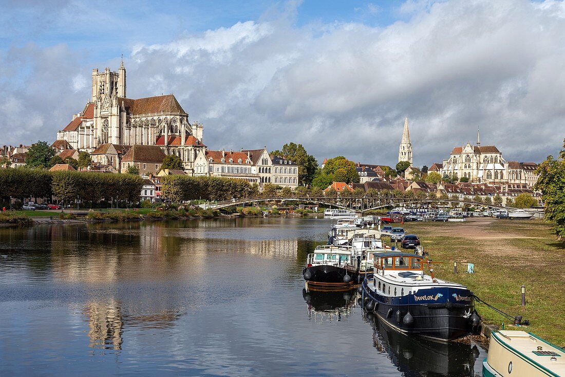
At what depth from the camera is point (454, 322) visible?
29094mm

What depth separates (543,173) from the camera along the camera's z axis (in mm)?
70125

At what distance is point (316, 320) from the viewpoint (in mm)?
35844

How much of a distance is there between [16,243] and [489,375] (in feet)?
222

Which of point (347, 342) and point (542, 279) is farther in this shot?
point (542, 279)

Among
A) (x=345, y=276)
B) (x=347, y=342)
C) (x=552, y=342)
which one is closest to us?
(x=552, y=342)

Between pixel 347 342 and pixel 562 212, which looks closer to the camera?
pixel 347 342

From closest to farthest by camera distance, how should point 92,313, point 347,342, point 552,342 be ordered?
1. point 552,342
2. point 347,342
3. point 92,313

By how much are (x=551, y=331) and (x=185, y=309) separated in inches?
801

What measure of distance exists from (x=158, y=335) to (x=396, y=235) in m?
51.4

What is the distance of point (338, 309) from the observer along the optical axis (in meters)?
39.4

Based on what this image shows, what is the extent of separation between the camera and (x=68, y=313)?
36594 millimetres

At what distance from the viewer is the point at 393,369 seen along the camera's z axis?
27.0 m

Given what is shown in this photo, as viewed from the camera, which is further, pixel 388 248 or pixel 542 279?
pixel 388 248

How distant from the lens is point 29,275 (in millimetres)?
51188

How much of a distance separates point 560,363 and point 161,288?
32.5 m

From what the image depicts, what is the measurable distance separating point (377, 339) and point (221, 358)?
8.02 meters

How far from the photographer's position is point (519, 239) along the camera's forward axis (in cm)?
7794

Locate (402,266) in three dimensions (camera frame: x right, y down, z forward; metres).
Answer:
(6.78, 4.39, 36.94)

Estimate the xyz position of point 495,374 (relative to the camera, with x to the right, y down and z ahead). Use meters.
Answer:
(6.82, 5.93, 20.88)

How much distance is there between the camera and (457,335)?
1156 inches

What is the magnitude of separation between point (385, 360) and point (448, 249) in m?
40.5

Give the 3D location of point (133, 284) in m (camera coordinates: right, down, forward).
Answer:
(-10.89, 7.01, 47.66)
